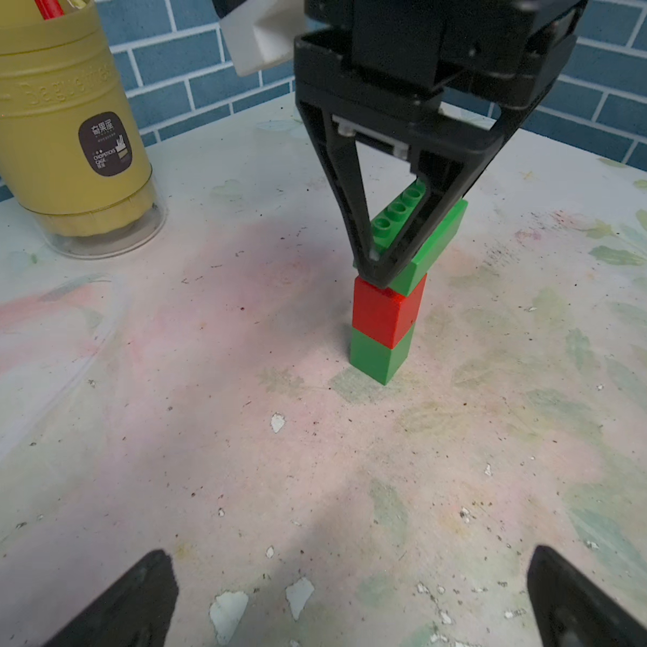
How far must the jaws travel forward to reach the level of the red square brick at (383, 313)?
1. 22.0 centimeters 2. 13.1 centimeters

2. 13.1 centimeters

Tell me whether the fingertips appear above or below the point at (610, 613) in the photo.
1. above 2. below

1. above

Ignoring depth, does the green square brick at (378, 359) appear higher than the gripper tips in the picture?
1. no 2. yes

2. yes

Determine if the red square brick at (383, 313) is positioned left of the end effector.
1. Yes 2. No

2. No

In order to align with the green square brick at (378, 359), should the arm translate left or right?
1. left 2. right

2. right

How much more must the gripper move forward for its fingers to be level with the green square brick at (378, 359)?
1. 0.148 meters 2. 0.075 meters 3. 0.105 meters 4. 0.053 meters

1. 0.148 meters

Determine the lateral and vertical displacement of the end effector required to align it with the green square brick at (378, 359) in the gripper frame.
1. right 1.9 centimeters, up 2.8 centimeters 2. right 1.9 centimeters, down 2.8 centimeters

2. right 1.9 centimeters, down 2.8 centimeters

